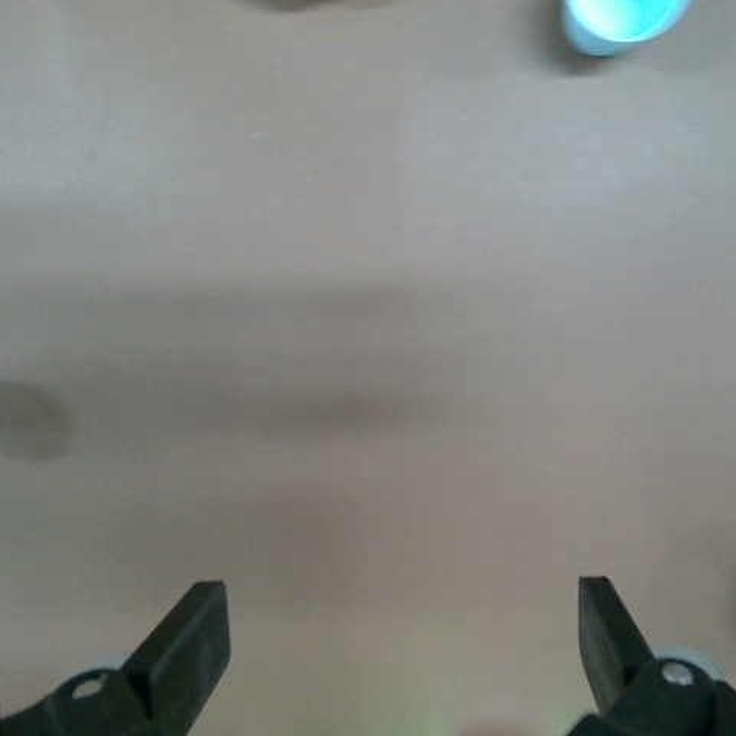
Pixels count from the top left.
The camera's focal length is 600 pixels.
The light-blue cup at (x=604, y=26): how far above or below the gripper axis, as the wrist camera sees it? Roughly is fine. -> 10 inches up.
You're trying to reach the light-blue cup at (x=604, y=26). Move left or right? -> Right.
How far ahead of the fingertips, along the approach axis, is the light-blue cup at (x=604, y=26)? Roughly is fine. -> 11 inches.
